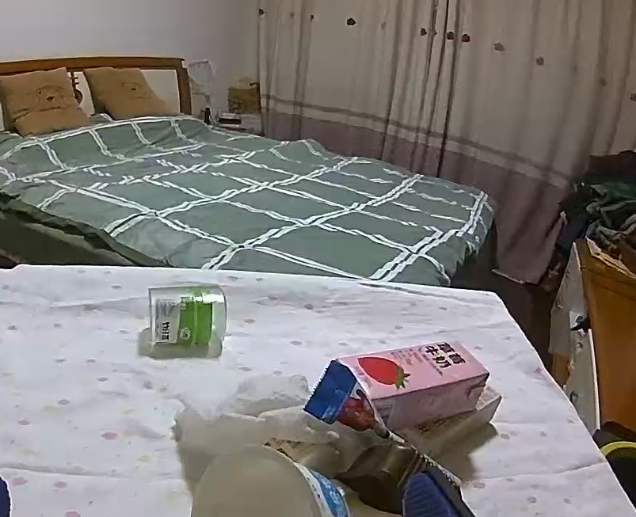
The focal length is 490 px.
Camera distance of the surface at <516, 191>? Roughly is fine.
=> I'd estimate 304 centimeters.
Which object has the greater depth, the surface at <255, 203> or the surface at <468, 437>?
=> My answer is the surface at <255, 203>.
How far does the surface at <318, 444> lie from the point of view of this shot? Roughly is fine.
=> Its depth is about 29 centimeters.
How far back from the lens is the surface at <248, 239>? Roughly is fine.
=> Estimated at 127 centimeters.
please estimate depth for the surface at <211, 389>
Roughly is fine.
=> It's 40 centimeters away.
Can you measure the surface at <211, 389> to the surface at <318, 444>? Roughly is fine.
=> Around 14 centimeters, point to point.
